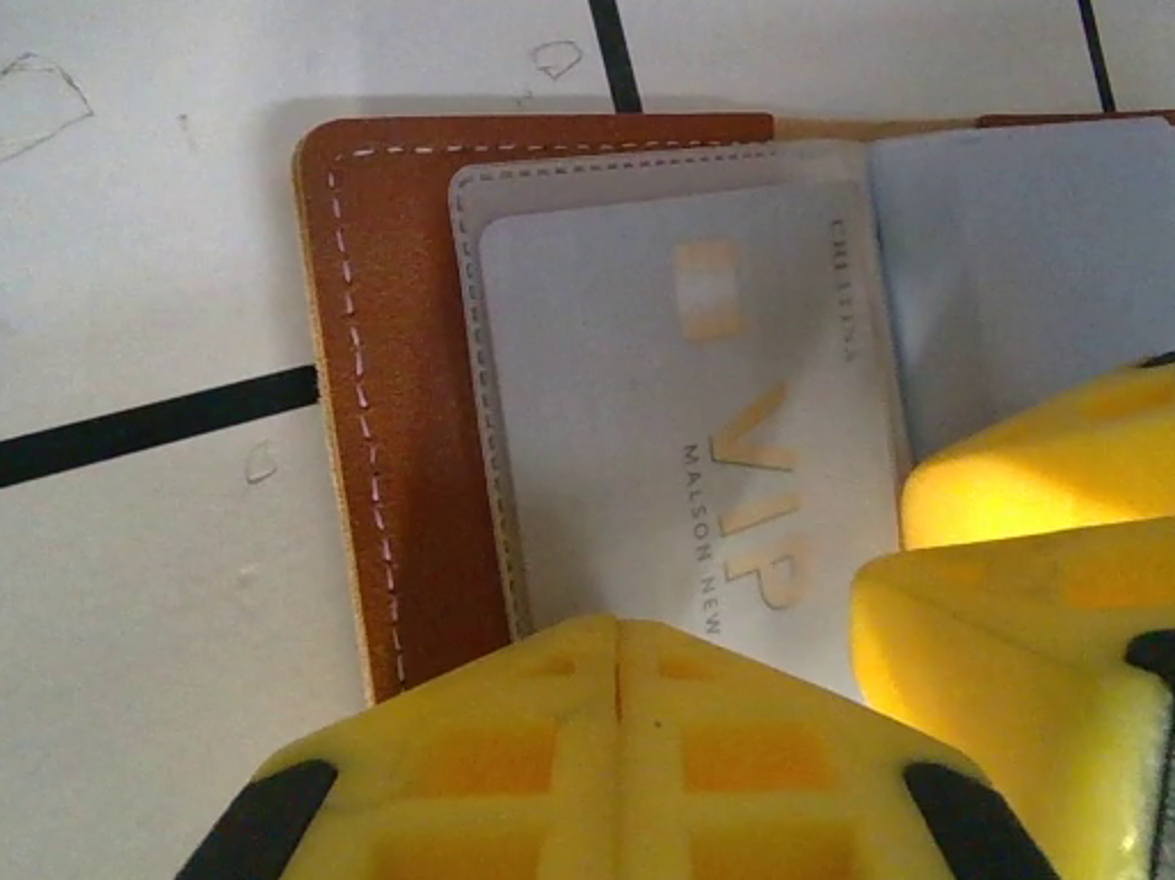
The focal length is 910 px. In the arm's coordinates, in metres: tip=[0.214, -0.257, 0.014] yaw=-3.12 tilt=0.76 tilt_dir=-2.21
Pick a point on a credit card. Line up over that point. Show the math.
Credit card: pixel (689, 426)
Spot straight below the gripper: (567, 652)
Gap right in the picture ≈ 0.011 m
Gap up in the picture ≈ 0.025 m
Picture right, in the arm's axes = (cos(yaw), sin(yaw)) = (cos(-3.12), sin(-3.12)) = (-1.000, -0.022)
Picture up, in the arm's axes = (-sin(yaw), cos(yaw)) = (0.022, -1.000)
Move = gap right × picture right + gap up × picture up = 0.011 × (-1.000, -0.022) + 0.025 × (0.022, -1.000) = (-0.010, -0.025) m
Goal = tip + move = (0.214, -0.257) + (-0.010, -0.025) = (0.204, -0.282) m
Length of the move = √((-0.010)² + (-0.025)²) = 0.027 m
Lined up already (within 0.02 m)? 0.027 ≥ 0.02, so no
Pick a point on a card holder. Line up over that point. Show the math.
Card holder: pixel (403, 426)
Spot straight below the gripper: (567, 652)
Gap right in the picture ≈ -0.020 m
Gap up in the picture ≈ 0.024 m
Picture right, in the arm's axes = (cos(yaw), sin(yaw)) = (cos(-3.12), sin(-3.12)) = (-1.000, -0.022)
Picture up, in the arm's axes = (-sin(yaw), cos(yaw)) = (0.022, -1.000)
Move = gap right × picture right + gap up × picture up = -0.020 × (-1.000, -0.022) + 0.024 × (0.022, -1.000) = (0.021, -0.024) m
Goal = tip + move = (0.214, -0.257) + (0.021, -0.024) = (0.235, -0.281) m
Length of the move = √(0.021² + (-0.024)²) = 0.032 m
Lined up already (within 0.02 m)? 0.032 ≥ 0.02, so no
